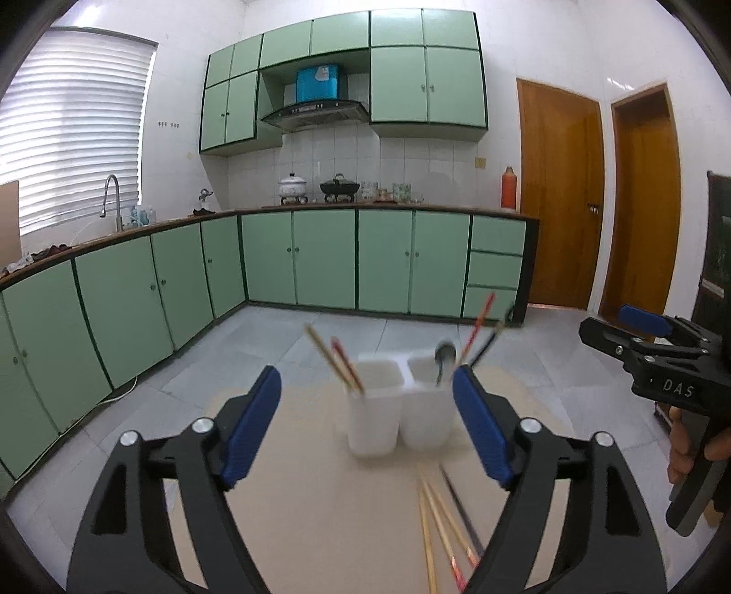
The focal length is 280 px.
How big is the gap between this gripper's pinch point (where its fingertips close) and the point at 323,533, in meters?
0.240

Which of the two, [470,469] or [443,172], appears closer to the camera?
[470,469]

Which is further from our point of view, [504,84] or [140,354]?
[504,84]

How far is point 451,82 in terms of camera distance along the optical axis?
54.59 inches

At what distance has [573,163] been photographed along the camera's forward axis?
1.720 metres

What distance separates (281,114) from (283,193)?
635 millimetres

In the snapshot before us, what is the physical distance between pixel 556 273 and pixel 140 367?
3.117m

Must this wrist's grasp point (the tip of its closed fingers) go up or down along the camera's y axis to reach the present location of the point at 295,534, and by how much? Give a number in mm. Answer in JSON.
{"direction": "down", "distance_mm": 219}

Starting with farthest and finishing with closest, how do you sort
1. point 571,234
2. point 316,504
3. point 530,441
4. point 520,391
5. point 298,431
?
1. point 571,234
2. point 520,391
3. point 298,431
4. point 316,504
5. point 530,441

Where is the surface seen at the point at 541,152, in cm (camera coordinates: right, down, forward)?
(144.0, -122.4, 176.9)

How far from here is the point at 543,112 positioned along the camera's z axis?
1.623 meters

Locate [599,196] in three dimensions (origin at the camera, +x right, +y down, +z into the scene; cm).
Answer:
(207.4, -92.9, 174.7)

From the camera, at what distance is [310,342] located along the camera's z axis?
165.4 cm

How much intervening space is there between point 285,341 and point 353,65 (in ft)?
7.088

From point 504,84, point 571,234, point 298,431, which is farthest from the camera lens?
point 571,234

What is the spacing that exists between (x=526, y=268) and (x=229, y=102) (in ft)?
8.617

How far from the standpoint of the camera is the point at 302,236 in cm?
189.2

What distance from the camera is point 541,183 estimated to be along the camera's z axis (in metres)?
1.867

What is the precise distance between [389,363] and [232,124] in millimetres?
2366

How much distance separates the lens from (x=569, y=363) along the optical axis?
53.07 inches

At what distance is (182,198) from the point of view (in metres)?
1.850

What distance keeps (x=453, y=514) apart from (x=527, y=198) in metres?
2.354

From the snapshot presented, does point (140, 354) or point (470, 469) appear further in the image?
point (140, 354)

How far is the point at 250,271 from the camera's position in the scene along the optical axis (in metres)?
2.086

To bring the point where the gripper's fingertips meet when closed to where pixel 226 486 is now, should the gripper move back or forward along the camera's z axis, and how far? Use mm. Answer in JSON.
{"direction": "back", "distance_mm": 80}

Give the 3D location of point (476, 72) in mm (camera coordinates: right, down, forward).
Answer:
(723, -1520, 1313)

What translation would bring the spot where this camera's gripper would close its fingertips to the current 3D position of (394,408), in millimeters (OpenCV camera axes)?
(30, 89, 174)
